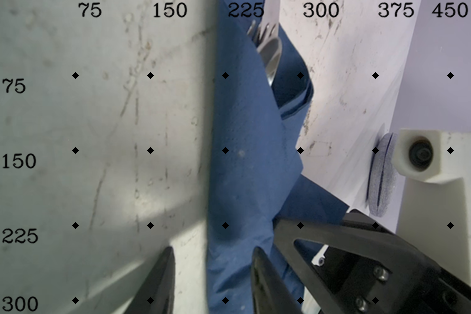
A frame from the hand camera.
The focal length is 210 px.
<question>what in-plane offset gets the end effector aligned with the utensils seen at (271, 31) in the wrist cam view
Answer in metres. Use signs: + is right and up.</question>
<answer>0.03, 0.09</answer>
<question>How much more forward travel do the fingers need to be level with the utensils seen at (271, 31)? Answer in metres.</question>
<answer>0.05</answer>
